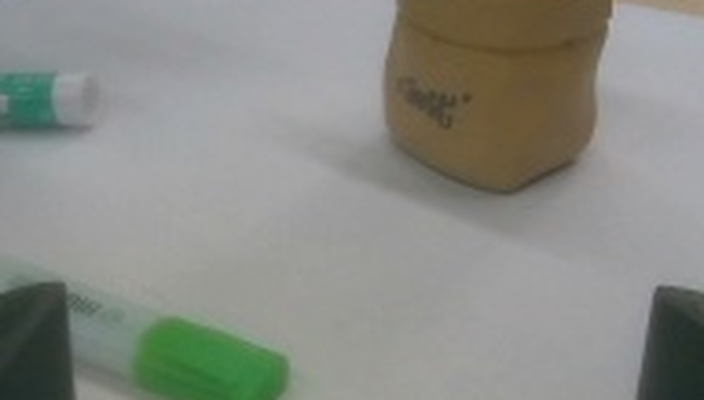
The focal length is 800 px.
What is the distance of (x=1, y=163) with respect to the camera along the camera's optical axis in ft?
1.14

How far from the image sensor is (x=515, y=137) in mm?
301

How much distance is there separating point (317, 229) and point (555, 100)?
98mm

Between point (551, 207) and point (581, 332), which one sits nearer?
point (581, 332)

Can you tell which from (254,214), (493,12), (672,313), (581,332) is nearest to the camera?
(672,313)

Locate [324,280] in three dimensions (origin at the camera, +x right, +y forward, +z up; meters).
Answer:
(-0.010, 0.274, -0.028)

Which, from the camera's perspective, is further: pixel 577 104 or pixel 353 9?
pixel 353 9

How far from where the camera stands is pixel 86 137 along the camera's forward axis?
36.6cm

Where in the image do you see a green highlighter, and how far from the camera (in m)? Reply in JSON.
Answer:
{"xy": [130, 343], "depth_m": 0.227}

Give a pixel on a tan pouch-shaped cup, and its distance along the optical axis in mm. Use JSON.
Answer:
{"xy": [500, 56], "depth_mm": 285}

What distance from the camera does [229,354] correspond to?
8.72 inches

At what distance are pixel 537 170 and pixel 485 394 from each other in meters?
0.11

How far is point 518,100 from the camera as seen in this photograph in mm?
294

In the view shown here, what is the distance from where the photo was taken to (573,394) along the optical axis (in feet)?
0.75

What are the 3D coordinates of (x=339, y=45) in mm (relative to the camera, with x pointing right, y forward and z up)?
(-8, 448, 84)

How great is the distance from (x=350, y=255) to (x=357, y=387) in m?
0.07

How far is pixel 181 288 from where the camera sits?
0.888ft

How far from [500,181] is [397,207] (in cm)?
4.0

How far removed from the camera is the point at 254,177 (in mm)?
331
